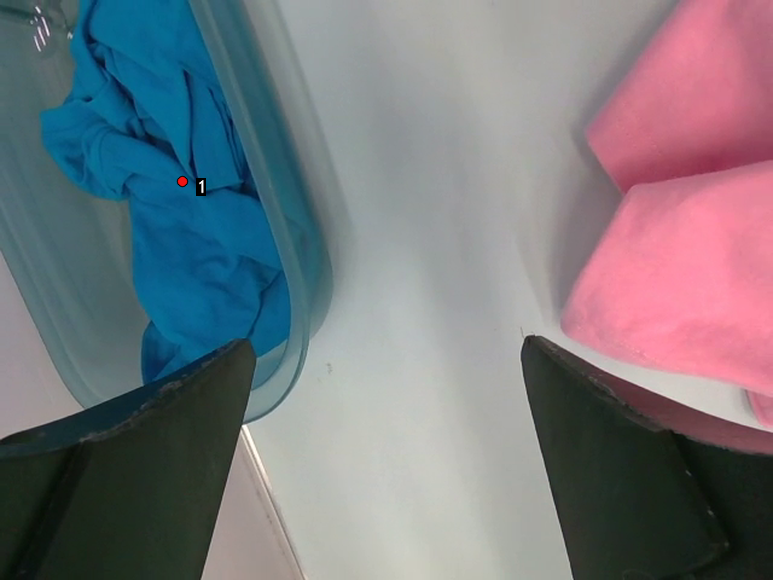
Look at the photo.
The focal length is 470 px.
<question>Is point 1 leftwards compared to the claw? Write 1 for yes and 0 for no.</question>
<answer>1</answer>
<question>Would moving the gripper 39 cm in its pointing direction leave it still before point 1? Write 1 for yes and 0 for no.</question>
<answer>0</answer>
